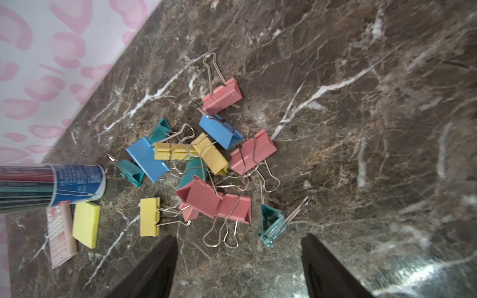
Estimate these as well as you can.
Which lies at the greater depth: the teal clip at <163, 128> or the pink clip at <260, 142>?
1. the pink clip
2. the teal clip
2.
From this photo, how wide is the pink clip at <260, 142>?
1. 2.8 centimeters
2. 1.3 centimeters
1.
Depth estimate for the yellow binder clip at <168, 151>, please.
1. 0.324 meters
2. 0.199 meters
2.
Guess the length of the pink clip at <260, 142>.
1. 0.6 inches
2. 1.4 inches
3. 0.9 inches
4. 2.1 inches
4.
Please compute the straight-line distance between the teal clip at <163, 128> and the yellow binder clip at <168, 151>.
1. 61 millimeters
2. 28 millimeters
1.
